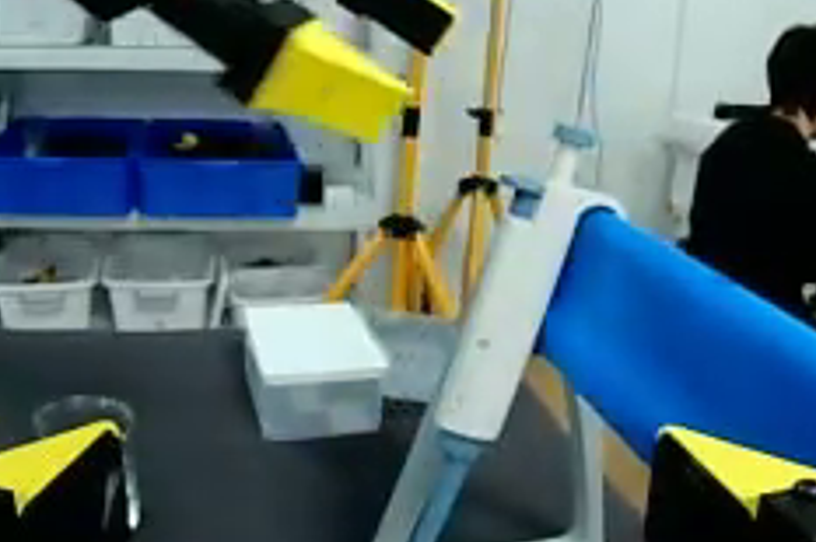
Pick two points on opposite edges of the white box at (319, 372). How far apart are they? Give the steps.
Actual size ≈ 11.2 cm
Edge pixels: (246, 372), (386, 372)
Apparent size = 386 - 246 = 140 px
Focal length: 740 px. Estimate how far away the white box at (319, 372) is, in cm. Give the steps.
Distance from the camera = focal length · actual size / apparent size = 740 · 11.2 / 140 = 59.2 cm
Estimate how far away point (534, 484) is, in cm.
53.1
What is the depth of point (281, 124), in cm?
240.2
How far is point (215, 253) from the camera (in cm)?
216.1
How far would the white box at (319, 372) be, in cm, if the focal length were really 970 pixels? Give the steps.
Distance from the camera = focal length · actual size / apparent size = 970 · 11.2 / 140 = 77.6 cm
